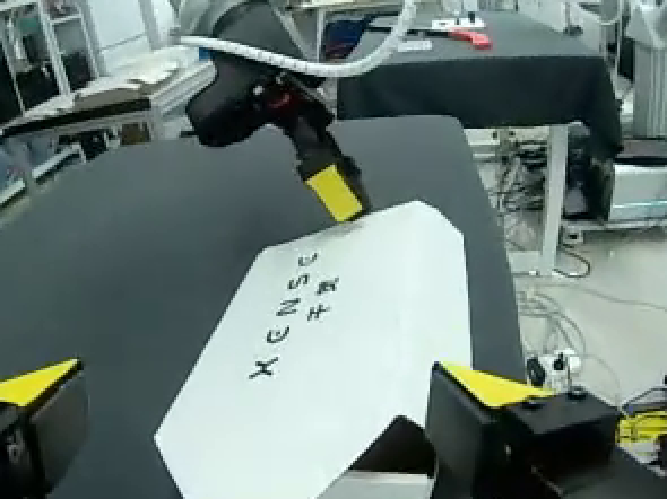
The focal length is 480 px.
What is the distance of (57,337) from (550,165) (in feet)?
4.44

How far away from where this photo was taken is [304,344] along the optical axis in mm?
248

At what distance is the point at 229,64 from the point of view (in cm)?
33.6

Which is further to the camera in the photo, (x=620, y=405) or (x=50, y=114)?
(x=50, y=114)

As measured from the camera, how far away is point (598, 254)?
1581 mm

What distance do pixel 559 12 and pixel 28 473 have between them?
448.1 cm

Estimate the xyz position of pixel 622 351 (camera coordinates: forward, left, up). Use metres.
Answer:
(1.195, -0.859, -0.311)

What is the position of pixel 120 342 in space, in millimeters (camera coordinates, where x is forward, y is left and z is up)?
(374, 179, -83)

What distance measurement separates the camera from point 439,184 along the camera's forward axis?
54.8cm

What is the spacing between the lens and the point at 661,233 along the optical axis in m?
1.60

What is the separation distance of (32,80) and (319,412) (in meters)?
3.58

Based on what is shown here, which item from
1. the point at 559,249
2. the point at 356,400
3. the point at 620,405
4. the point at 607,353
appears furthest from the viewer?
the point at 559,249

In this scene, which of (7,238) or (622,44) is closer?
(7,238)

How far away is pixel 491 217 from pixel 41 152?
3.41 meters

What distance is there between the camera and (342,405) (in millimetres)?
198

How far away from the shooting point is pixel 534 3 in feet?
11.35

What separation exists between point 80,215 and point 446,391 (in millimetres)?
651

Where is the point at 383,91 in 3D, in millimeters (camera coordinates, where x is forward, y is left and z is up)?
(1161, -134, 397)

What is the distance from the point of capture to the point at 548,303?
4.710 ft

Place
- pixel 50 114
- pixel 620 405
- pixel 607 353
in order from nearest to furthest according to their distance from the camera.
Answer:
pixel 620 405, pixel 607 353, pixel 50 114

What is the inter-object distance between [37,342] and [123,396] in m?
0.14

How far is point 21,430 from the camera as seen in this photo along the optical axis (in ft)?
0.22

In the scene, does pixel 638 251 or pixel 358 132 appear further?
pixel 638 251
